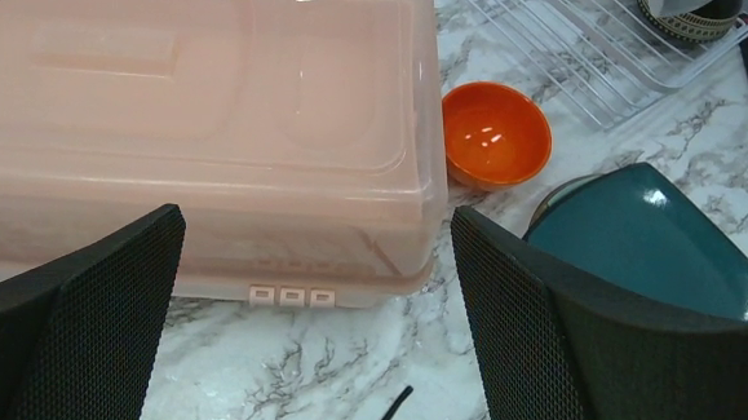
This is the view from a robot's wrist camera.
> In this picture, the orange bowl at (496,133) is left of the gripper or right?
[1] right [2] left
[1]
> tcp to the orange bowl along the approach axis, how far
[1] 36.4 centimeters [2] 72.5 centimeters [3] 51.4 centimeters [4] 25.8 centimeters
[4]
